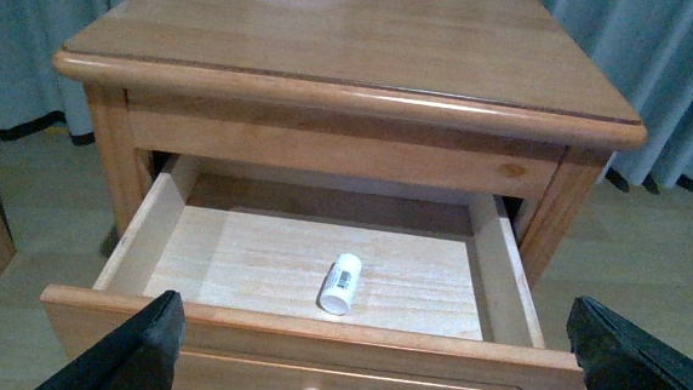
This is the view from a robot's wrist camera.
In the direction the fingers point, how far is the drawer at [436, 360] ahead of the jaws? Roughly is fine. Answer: 149 mm.
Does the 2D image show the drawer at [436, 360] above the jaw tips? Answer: No.
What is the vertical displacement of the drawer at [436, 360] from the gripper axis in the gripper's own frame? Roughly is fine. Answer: Down: 176 mm.
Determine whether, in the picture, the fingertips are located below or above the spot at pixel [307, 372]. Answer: Above.
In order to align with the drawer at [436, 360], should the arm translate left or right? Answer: Right.
